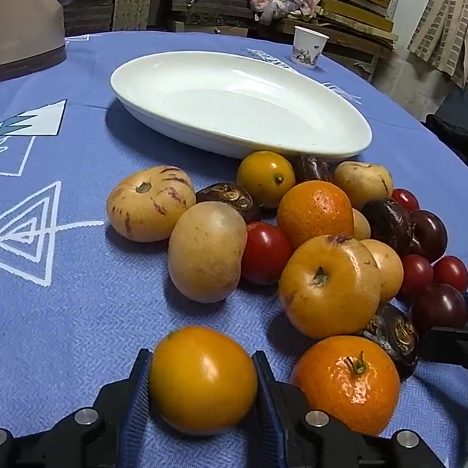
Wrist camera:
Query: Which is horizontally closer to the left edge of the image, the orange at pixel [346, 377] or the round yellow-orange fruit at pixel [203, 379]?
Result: the round yellow-orange fruit
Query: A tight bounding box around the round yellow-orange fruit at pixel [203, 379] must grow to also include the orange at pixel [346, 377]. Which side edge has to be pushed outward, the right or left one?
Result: right
